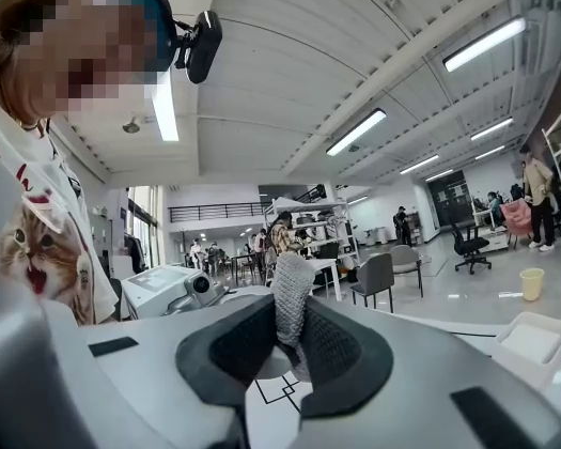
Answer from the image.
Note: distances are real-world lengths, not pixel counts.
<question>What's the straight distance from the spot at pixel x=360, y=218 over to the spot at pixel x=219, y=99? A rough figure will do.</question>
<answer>~15 ft</answer>
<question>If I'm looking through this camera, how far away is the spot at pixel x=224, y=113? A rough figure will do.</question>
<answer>~6 ft</answer>
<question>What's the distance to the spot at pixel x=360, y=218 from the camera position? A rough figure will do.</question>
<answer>~15 ft</answer>
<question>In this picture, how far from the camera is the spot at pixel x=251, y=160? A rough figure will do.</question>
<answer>~11 ft</answer>
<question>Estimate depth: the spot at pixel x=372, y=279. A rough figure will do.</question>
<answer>~5 ft</answer>
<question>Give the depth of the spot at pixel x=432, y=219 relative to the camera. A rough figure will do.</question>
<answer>~13 ft</answer>
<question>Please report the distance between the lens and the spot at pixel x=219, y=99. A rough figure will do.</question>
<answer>~5 ft</answer>
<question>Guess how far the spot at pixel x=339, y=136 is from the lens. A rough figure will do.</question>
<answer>~9 ft</answer>
